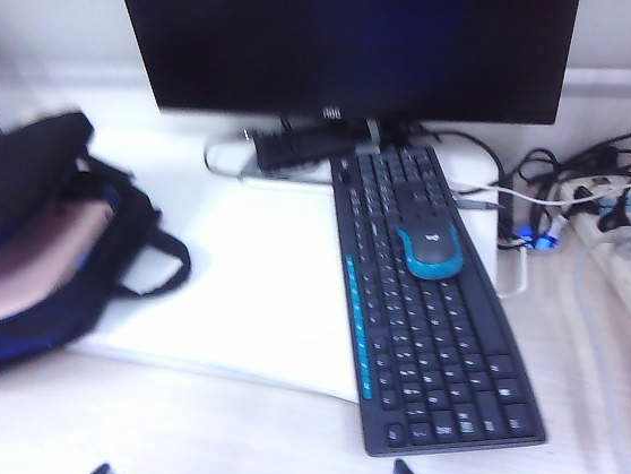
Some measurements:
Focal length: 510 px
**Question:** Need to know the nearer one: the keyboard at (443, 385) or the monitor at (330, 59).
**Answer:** keyboard

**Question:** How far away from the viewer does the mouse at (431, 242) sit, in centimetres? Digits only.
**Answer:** 51.2

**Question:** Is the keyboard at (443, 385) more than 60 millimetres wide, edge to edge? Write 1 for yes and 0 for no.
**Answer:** 1

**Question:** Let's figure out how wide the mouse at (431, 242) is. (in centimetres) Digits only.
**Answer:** 5.7

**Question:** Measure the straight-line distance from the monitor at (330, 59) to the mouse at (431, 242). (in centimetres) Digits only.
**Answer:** 27.6

